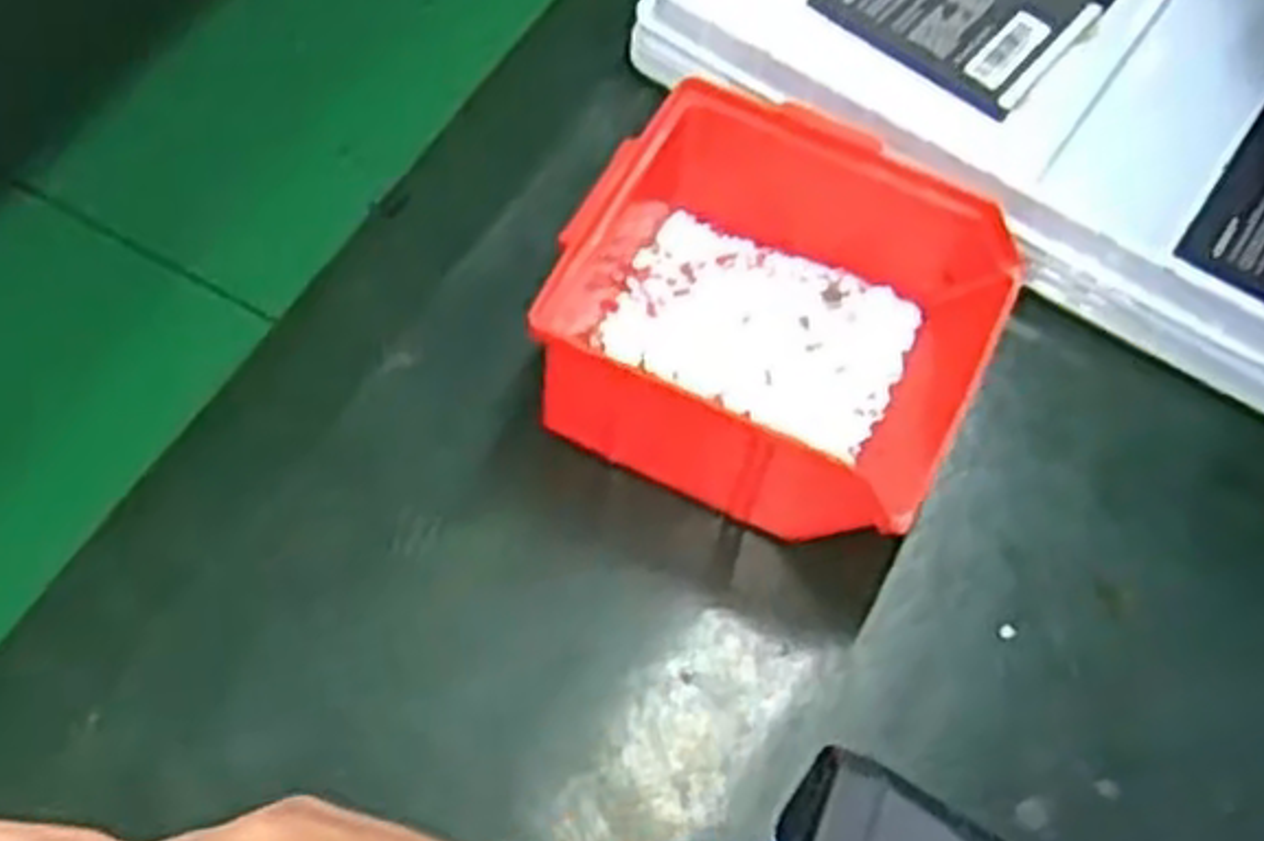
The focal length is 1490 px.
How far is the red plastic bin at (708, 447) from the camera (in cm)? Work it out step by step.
Edges: (566, 223), (967, 414)
Real size ≈ 14.9 cm
Apparent size = √((967 − 566)² + (414 − 223)²) = 444 px
Depth = focal length × real size / apparent size = 1490 × 14.9 / 444 = 50.0 cm
